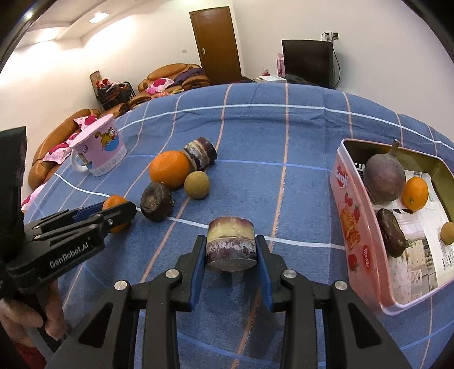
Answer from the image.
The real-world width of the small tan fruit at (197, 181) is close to 2.5 cm.
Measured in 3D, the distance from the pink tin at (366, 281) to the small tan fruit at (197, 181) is 16.1 cm.
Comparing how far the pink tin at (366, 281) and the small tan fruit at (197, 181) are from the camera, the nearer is the pink tin.
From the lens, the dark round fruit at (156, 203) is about 15.1 cm away.
